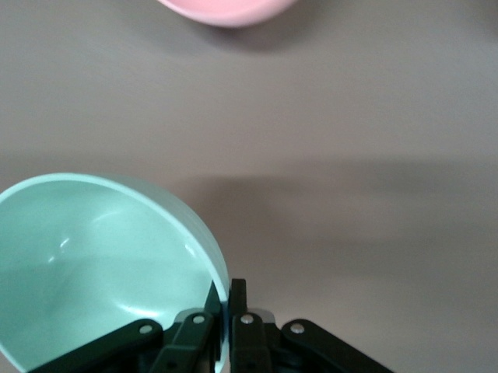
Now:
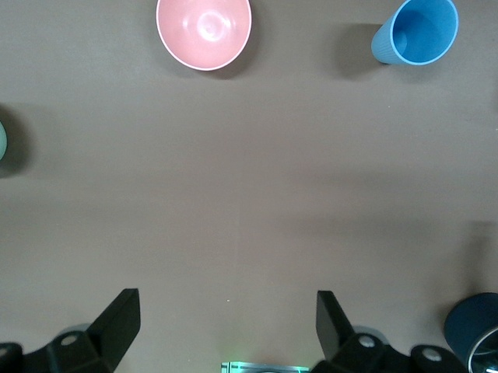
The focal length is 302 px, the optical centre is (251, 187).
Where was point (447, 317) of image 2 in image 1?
out of view
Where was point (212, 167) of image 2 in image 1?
[243, 226]
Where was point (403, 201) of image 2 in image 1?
out of view
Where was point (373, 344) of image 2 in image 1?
on the gripper
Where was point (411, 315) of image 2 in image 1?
out of view
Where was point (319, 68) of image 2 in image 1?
[468, 19]
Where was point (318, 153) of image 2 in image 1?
[454, 195]
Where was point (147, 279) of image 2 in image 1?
out of view
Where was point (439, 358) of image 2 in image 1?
on the gripper
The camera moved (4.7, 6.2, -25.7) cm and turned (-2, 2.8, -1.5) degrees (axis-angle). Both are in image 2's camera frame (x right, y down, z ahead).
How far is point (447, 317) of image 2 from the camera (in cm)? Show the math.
Match in image 1: out of view, so can't triangulate
Depth by eye ≈ 60.9 cm
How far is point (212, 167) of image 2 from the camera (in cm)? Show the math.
Match in image 1: (243, 226)
Lens distortion: small
Corrected for the turn = (243, 226) rotated by (2, -2.8, 1.5) degrees = (227, 215)
Disparity in y = 215 − 167 = 48 px
Pixels from centre = 215 − 187 = 28 px
Depth = (focal length × move down − pixels from centre × move ahead) ÷ disparity = (302 × 6.2 − 28 × (-25.7)) ÷ 48 = (1872.4 − (-719.6)) ÷ 48 = 2592 ÷ 48 = 54.0 cm
